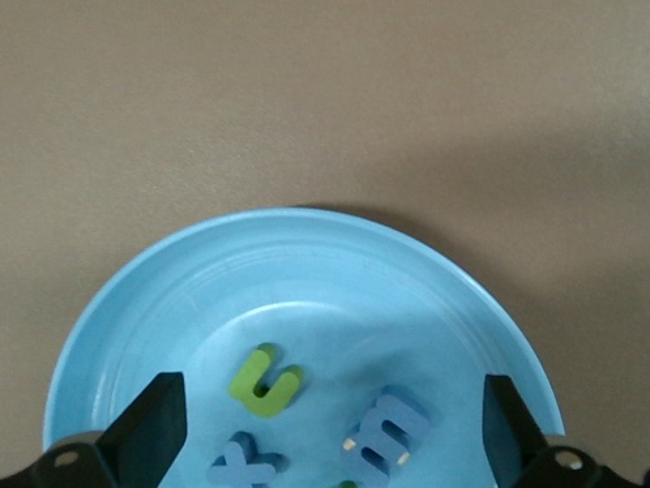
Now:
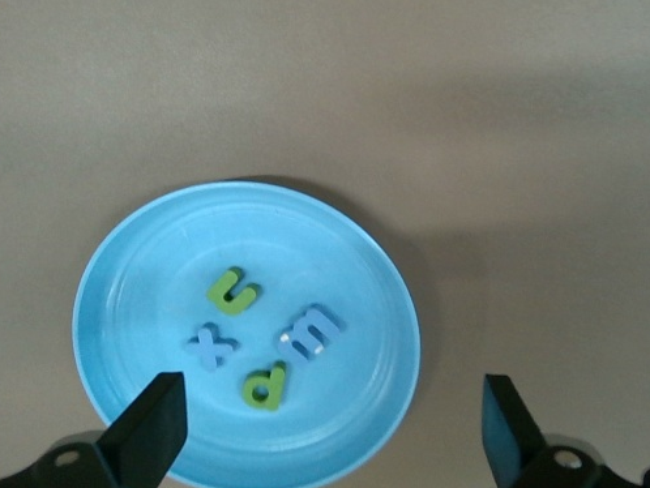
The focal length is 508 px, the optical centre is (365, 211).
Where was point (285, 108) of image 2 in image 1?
[310, 110]
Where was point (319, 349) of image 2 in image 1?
[402, 456]
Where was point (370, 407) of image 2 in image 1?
out of view
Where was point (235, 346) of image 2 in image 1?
[279, 465]
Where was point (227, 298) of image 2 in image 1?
[259, 391]
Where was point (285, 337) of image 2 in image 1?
[350, 443]
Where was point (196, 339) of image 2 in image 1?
[222, 460]
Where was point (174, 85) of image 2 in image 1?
[162, 104]
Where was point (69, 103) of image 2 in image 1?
[37, 150]
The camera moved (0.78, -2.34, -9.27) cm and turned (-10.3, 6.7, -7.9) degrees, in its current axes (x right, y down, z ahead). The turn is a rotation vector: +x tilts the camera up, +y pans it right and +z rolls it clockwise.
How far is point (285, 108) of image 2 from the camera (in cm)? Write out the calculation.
Match in image 1: (310, 110)
Lens distortion: small
With the camera's turn undone = (310, 110) rotated by (10.3, -6.7, 7.9) degrees = (266, -4)
Shift in y = -4 - 108 = -112 px
Pixels from centre = -4 - 211 = -215 px
Depth = (focal length * move down - pixels from centre * move ahead) / shift = (508 * (-2.34) - (-215) * (-9.27)) / (-112) = (-1188.72 - 1993.05) / (-112) = -3181.77 / (-112) = 28.4 cm
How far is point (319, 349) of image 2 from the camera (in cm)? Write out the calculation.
Match in image 1: (402, 456)
Lens distortion: small
With the camera's turn undone = (402, 456) rotated by (10.3, -6.7, 7.9) degrees = (316, 350)
Shift in x = 316 - 319 = -3 px, too small to triangulate
Depth: about 30.4 cm
